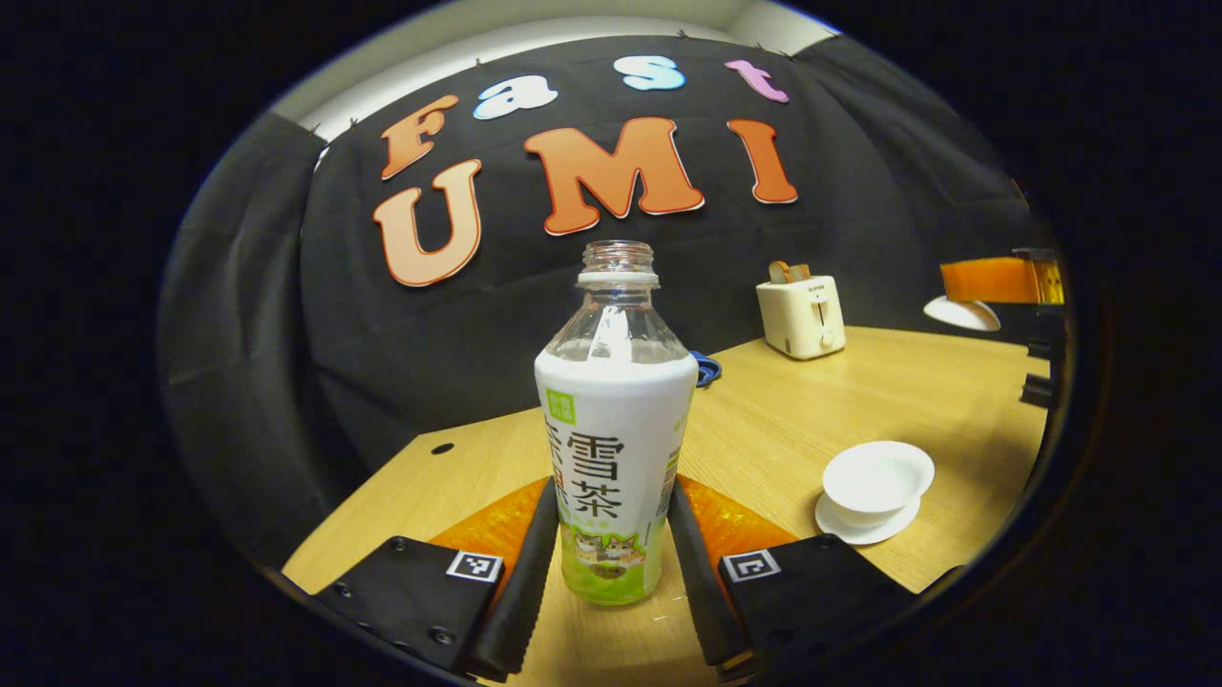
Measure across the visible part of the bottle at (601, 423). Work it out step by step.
Physical size ≈ 4.8 cm
Edges: (546, 431), (686, 412)
Size in pixels = √((686 - 546)² + (431 - 412)²) = 141 px
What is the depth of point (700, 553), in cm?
7.4
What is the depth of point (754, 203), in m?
0.597
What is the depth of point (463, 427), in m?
0.595
